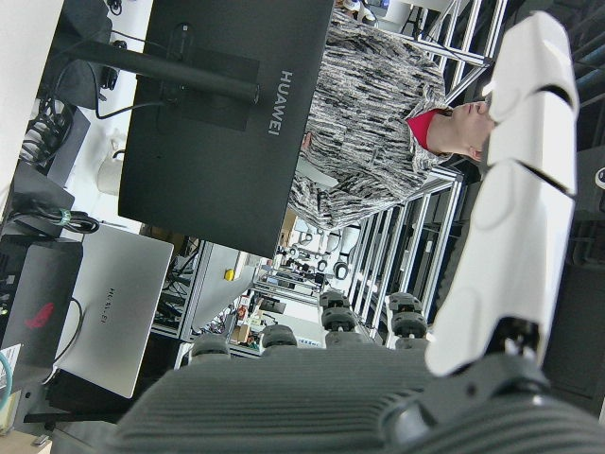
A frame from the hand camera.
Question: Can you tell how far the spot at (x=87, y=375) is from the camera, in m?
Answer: roughly 0.887 m

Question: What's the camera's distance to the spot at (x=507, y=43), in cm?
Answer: roughly 12.0 cm

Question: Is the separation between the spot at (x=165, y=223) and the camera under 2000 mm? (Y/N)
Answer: Y

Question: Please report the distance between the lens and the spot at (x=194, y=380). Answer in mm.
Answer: roughly 98 mm

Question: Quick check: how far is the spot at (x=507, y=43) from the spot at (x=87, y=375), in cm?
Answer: roughly 97.5 cm

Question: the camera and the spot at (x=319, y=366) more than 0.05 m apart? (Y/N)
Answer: Y

